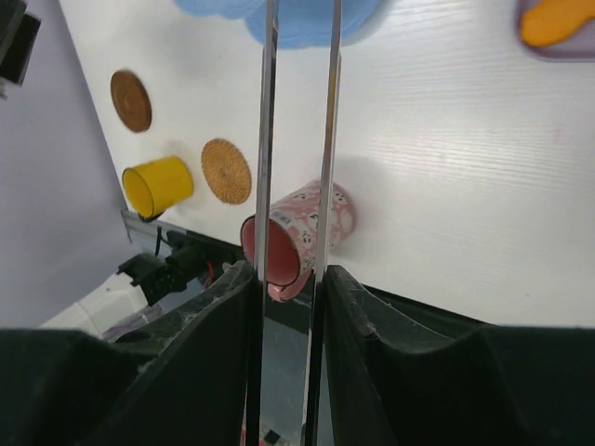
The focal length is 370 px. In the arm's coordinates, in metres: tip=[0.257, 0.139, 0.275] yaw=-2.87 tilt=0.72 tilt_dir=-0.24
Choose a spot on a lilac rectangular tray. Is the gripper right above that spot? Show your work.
Lilac rectangular tray: pixel (577, 48)
Spot straight below the gripper: (470, 123)
Offset right in the picture ~ 0.060 m
Offset up in the picture ~ 0.065 m
Picture right, in the arm's axes = (cos(yaw), sin(yaw)) = (cos(-2.87), sin(-2.87)) = (-0.963, -0.268)
Picture up, in the arm's axes = (-sin(yaw), cos(yaw)) = (0.268, -0.963)
Move = offset right * picture right + offset up * picture up = 0.060 * (-0.963, -0.268) + 0.065 * (0.268, -0.963) = (-0.040, -0.079) m
New position = tip + move = (0.257, 0.139) + (-0.040, -0.079) = (0.217, 0.060) m
Distance to move = sqrt((-0.040)**2 + (-0.079)**2) = 0.089 m
Lined up (within 0.02 m)? 0.089 >= 0.02, so no
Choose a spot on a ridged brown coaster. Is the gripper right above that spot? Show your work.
Ridged brown coaster: pixel (226, 169)
Spot straight below the gripper: (470, 123)
Offset right in the picture ~ -0.330 m
Offset up in the picture ~ -0.130 m
Picture right, in the arm's axes = (cos(yaw), sin(yaw)) = (cos(-2.87), sin(-2.87)) = (-0.963, -0.268)
Picture up, in the arm's axes = (-sin(yaw), cos(yaw)) = (0.268, -0.963)
Move = offset right * picture right + offset up * picture up = -0.330 * (-0.963, -0.268) + (-0.130) * (0.268, -0.963) = (0.283, 0.214) m
New position = tip + move = (0.257, 0.139) + (0.283, 0.214) = (0.540, 0.353) m
Distance to move = sqrt(0.283**2 + 0.214**2) = 0.355 m
Lined up (within 0.02 m)? 0.355 >= 0.02, so no
